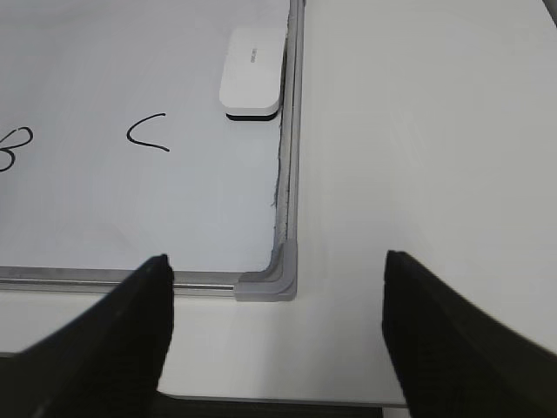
The approach-axis offset between the TCP and the board near <209, 192> is 26.8 centimetres.
The horizontal offset in the image from the tool tip to the board near <209, 192> is 5.8 centimetres left.
